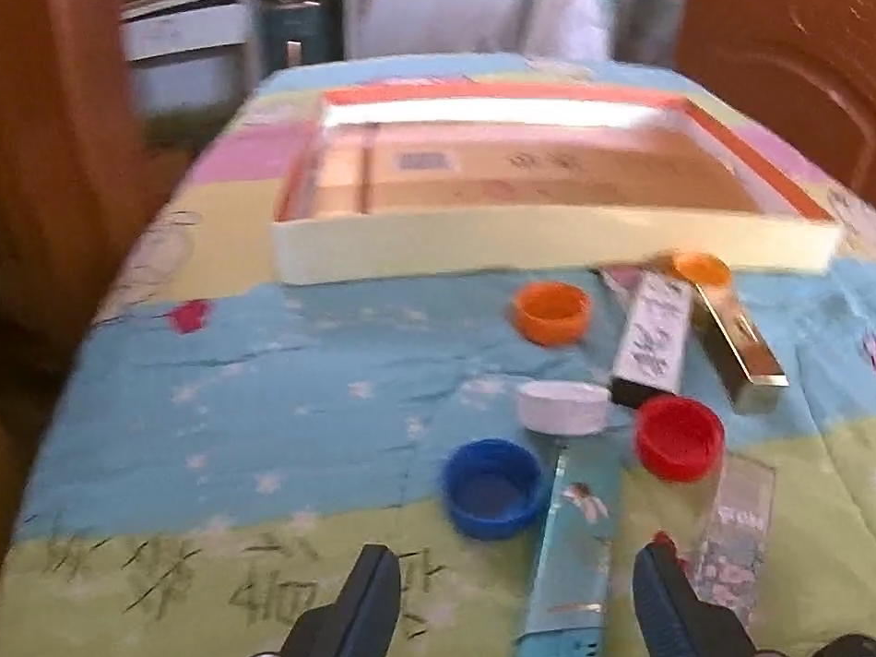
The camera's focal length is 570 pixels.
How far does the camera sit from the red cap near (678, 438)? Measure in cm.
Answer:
18.9 centimeters
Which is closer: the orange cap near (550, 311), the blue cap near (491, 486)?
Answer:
The blue cap
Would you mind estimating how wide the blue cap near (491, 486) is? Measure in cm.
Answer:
3.2 centimeters
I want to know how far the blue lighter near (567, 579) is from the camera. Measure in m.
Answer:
0.146 meters
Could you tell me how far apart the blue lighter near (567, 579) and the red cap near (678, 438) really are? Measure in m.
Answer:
0.069 meters
